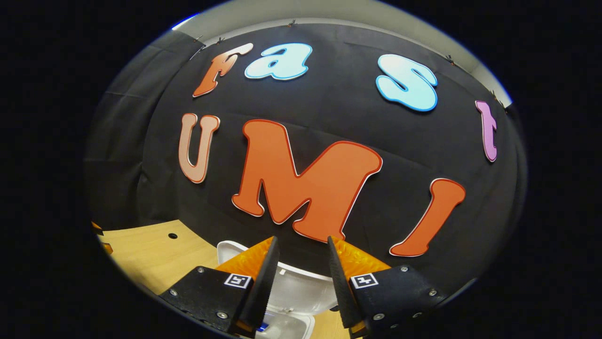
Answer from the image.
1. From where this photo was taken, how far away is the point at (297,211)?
Estimated at 0.36 metres.
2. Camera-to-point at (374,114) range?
0.27 metres from the camera.
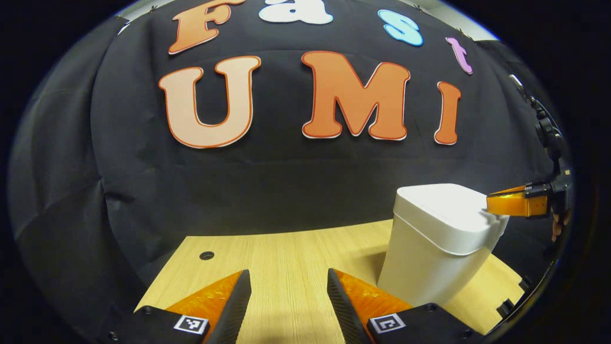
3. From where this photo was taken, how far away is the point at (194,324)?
Estimated at 0.05 metres.
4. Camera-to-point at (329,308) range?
0.35 metres from the camera.
